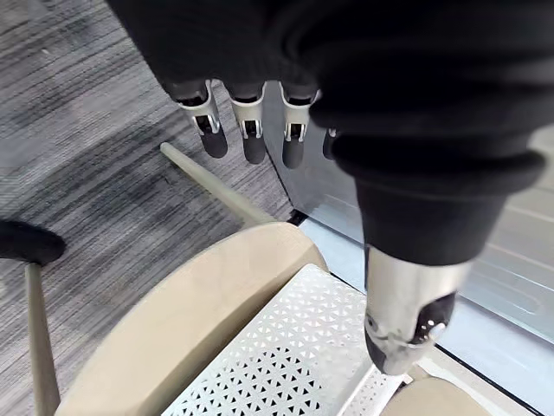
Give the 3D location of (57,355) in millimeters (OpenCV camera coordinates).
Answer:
(-521, 320, 595)

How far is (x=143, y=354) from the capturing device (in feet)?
0.808

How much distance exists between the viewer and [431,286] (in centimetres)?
6.3

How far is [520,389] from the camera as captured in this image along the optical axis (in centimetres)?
44.8

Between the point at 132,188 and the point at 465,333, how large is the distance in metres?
0.756

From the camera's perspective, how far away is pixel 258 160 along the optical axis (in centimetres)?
16.8

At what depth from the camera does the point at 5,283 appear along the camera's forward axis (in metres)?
0.487

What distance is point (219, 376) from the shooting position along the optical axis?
0.869 ft

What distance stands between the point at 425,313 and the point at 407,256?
0.020m

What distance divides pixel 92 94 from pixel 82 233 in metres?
0.274

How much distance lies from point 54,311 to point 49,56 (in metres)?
0.498

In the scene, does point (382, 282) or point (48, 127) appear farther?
point (48, 127)

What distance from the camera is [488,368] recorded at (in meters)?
0.480

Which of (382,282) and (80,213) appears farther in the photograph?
(80,213)

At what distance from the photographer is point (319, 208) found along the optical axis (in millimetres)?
775

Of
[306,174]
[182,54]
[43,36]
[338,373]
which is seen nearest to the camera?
[182,54]

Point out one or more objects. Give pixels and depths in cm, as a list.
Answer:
- basket (286, 347): 26.3 cm

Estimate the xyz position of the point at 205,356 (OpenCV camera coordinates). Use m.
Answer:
(-0.086, 0.154, 0.288)
